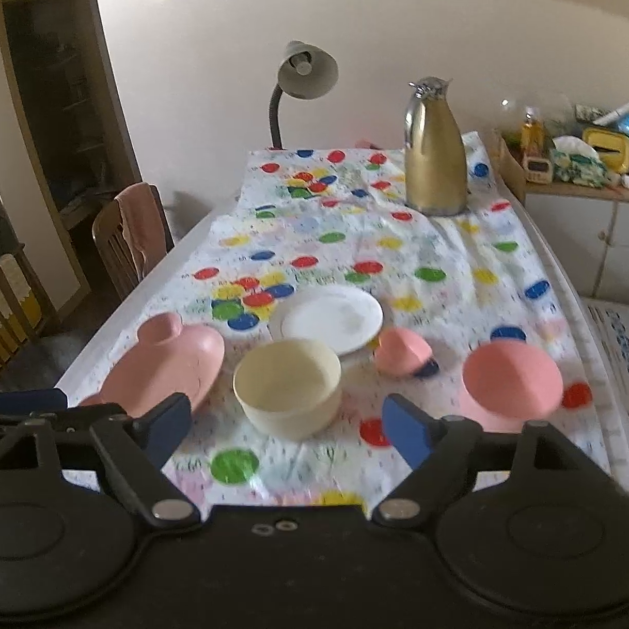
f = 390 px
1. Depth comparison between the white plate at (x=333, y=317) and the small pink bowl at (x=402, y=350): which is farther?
The white plate.
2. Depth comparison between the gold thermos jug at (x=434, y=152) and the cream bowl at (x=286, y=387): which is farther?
The gold thermos jug.
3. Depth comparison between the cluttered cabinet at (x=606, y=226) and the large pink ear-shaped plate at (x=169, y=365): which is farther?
The cluttered cabinet.
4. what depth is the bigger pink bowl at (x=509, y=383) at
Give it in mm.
372 mm.
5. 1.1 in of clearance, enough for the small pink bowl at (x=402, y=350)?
No.
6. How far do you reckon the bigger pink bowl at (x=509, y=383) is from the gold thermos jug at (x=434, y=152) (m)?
0.508 m.
